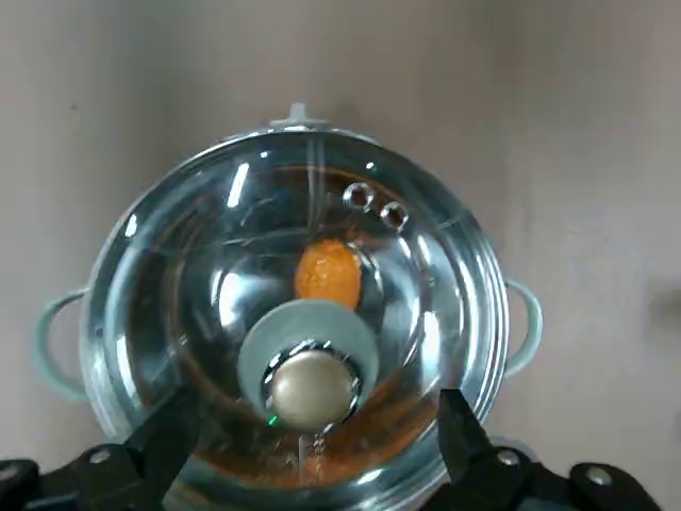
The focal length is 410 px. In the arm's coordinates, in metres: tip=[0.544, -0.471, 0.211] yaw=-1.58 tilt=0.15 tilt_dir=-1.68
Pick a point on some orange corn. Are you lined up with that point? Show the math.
Orange corn: pixel (327, 273)
Going straight down, the gripper lands at: (318, 385)
Gap right in the picture ≈ 0.016 m
Gap up in the picture ≈ 0.024 m
Picture right, in the arm's axes = (cos(yaw), sin(yaw)) = (cos(-1.58), sin(-1.58)) = (-0.009, -1.000)
Picture up, in the arm's axes = (-sin(yaw), cos(yaw)) = (1.000, -0.009)
Move = gap right × picture right + gap up × picture up = 0.016 × (-0.009, -1.000) + 0.024 × (1.000, -0.009) = (0.024, -0.016) m
Goal = tip + move = (0.544, -0.471) + (0.024, -0.016) = (0.568, -0.487) m
Distance to move = √(0.024² + (-0.016)²) = 0.029 m
Lined up (within 0.02 m)? 0.029 ≥ 0.02, so no
